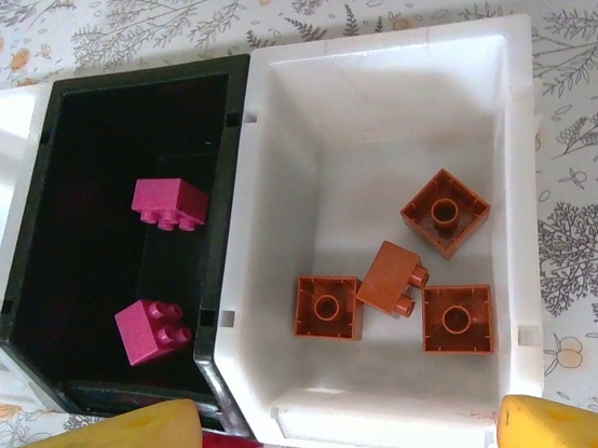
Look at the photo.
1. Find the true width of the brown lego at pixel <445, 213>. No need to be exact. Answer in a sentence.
My estimate is 34 mm.
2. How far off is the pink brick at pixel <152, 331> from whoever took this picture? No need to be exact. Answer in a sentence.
I'd estimate 231 mm.
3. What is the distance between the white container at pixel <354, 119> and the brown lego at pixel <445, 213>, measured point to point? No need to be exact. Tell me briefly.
71 mm
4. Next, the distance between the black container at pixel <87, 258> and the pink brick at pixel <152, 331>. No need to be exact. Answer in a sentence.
I'd say 58 mm.
